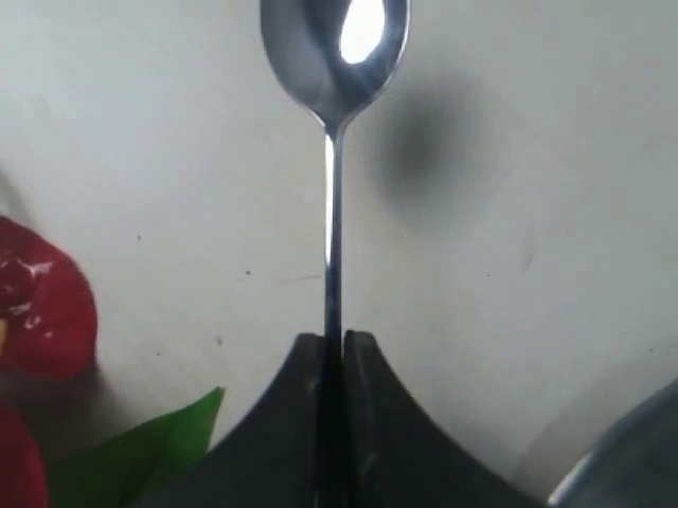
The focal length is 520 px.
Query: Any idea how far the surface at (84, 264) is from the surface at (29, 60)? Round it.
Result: Roughly 7 centimeters in a straight line.
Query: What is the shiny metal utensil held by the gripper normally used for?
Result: It is normally used for stirring, scooping or eating food.
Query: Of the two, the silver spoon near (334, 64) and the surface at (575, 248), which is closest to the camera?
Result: Pretty sure it's the silver spoon near (334, 64).
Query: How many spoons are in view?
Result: One spoon
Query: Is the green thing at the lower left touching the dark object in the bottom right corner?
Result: No, it isn't
